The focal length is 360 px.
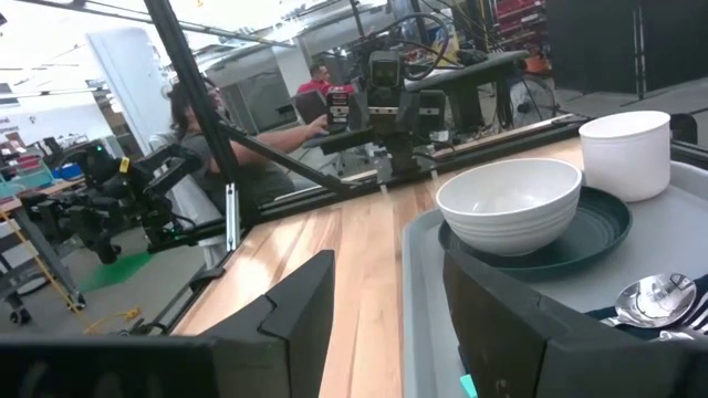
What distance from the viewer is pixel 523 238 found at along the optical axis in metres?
0.351

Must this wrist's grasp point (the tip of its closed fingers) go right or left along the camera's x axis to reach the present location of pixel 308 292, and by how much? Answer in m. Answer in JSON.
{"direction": "left", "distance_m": 0.020}

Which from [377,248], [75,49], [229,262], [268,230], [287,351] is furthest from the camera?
[75,49]

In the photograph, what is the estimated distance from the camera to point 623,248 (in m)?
0.362

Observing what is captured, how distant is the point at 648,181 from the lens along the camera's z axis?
0.424m

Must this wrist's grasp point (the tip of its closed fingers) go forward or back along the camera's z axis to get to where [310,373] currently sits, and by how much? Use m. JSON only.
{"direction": "back", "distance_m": 0.034}

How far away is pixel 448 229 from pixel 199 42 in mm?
4545

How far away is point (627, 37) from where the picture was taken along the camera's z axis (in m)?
3.299

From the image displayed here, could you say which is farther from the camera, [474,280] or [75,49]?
[75,49]

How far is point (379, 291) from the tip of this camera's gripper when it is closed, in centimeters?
33.3

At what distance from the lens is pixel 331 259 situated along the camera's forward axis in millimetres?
98

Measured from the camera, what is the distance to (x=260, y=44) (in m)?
4.192

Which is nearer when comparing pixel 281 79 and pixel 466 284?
pixel 466 284

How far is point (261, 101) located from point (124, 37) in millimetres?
1537

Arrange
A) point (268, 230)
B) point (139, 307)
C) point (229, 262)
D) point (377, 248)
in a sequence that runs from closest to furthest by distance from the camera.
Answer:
point (377, 248) < point (229, 262) < point (268, 230) < point (139, 307)

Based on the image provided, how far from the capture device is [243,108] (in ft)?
14.324

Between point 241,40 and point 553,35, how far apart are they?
3.445 metres

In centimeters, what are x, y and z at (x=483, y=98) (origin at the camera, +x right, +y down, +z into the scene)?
(50.6, -40.5, 141.2)

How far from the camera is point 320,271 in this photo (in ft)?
0.290

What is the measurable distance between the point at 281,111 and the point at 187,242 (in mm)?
3768

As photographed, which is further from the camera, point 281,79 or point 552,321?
point 281,79

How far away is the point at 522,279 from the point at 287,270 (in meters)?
0.338

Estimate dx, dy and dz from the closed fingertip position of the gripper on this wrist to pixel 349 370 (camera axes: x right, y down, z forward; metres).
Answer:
(-0.016, 0.136, 0.221)

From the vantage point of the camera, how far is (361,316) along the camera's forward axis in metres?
0.397

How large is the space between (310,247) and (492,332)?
54.4 cm

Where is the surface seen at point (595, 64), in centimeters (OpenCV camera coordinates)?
(240.8, -137.4, 357.6)

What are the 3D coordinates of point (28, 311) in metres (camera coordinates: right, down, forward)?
(-3.307, 1.105, 3.626)
